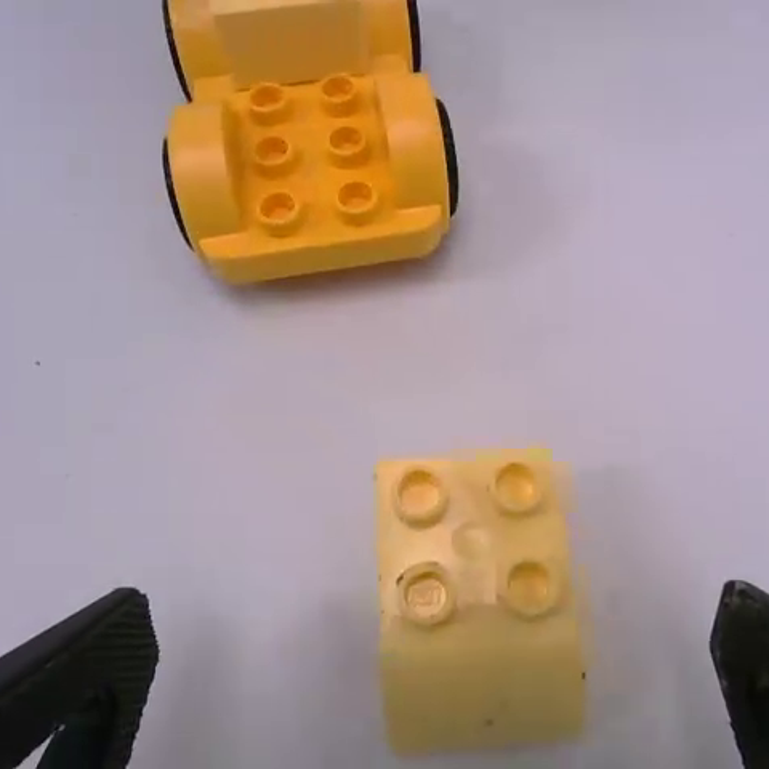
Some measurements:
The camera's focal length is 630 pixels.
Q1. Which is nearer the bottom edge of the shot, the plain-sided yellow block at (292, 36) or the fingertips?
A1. the fingertips

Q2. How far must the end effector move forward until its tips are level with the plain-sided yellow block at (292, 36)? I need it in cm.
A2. 8.6 cm

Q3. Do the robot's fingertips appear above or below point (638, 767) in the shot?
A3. above

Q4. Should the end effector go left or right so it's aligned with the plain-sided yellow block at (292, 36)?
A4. left

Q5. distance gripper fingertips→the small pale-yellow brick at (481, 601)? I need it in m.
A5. 0.008 m

